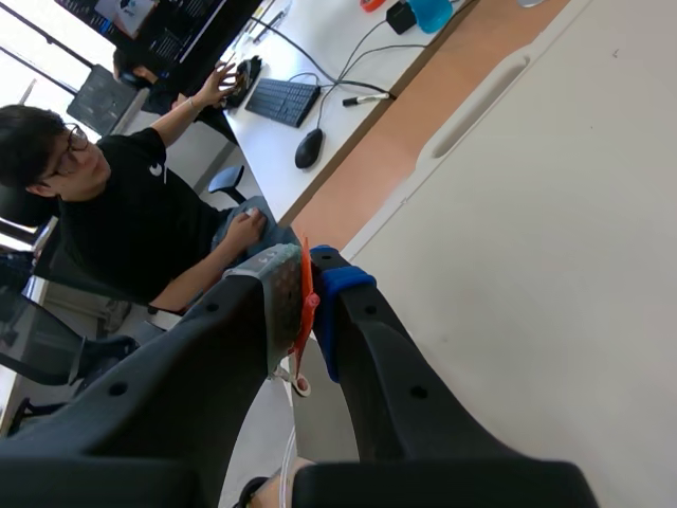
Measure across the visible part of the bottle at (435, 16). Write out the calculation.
Real span ≈ 6.4 cm
Edge pixels: (416, 16), (450, 16)
Apparent span = 450 − 416 = 34 px
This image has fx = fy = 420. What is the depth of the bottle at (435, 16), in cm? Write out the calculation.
Depth = focal length × real span / apparent span = 420 × 6.4 / 34 = 79.1 cm
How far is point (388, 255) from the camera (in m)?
0.33
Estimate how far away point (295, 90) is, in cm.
109.2
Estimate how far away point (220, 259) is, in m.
1.19
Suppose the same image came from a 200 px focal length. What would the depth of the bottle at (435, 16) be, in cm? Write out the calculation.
Depth = focal length × real span / apparent span = 200 × 6.4 / 34 = 37.6 cm
